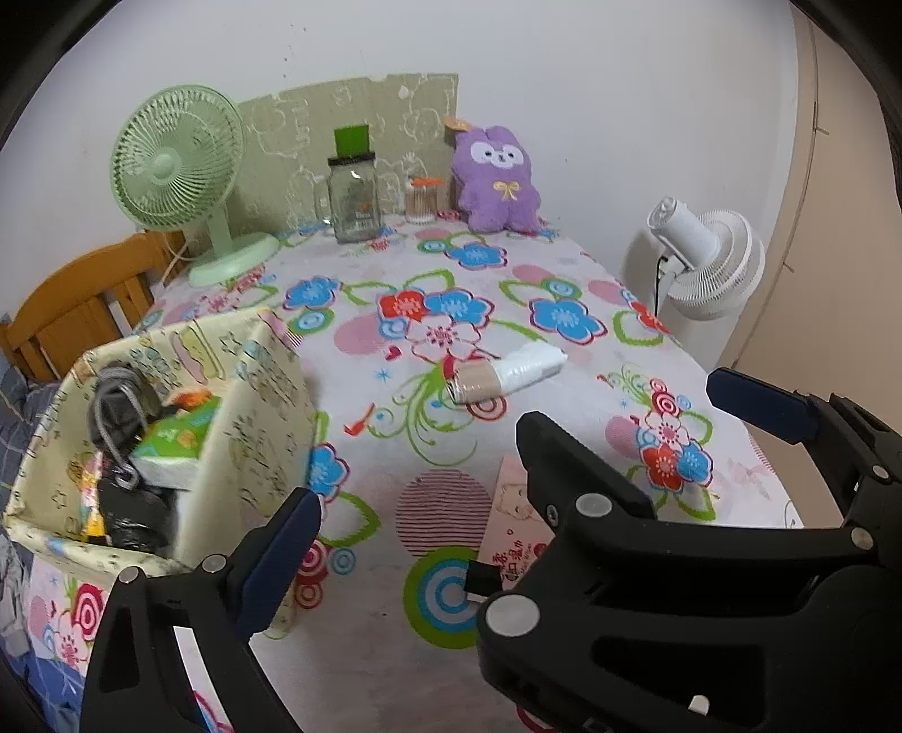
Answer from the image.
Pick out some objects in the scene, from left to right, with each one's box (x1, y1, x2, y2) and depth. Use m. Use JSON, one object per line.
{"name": "green tissue pack", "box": [130, 397, 220, 489], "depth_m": 0.136}
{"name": "glass mason jar", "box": [328, 152, 382, 243], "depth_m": 0.454}
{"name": "cotton swab container", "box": [405, 178, 444, 224], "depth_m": 0.522}
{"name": "white plastic tube", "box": [447, 342, 567, 404], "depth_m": 0.249}
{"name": "purple plush toy", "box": [452, 126, 541, 233], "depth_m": 0.467}
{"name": "white electric fan", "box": [648, 197, 765, 321], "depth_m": 0.538}

